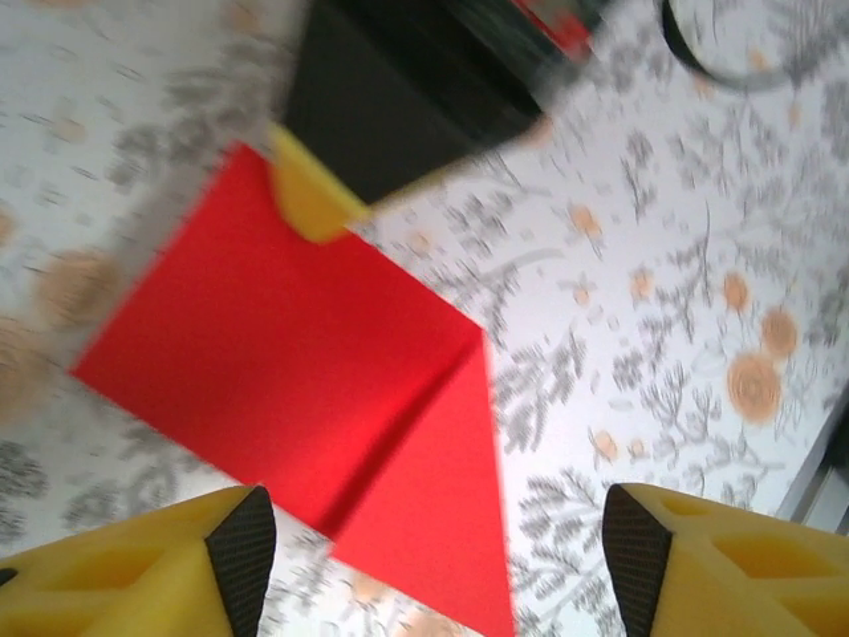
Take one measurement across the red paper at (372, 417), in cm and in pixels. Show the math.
True size ≈ 15.2 cm
Opposite edges: (160, 261), (501, 513)
Apparent size = √((501 - 160)² + (513 - 261)²) = 424 px
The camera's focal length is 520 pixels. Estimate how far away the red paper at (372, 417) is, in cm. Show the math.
Distance = focal length · true size / apparent size = 520 · 15.2 / 424 = 18.6 cm
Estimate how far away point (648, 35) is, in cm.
31.5
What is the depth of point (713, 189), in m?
0.31
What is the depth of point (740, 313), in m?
0.30
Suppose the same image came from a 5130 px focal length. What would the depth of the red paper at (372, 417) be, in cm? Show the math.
Distance = focal length · true size / apparent size = 5130 · 15.2 / 424 = 183.9 cm
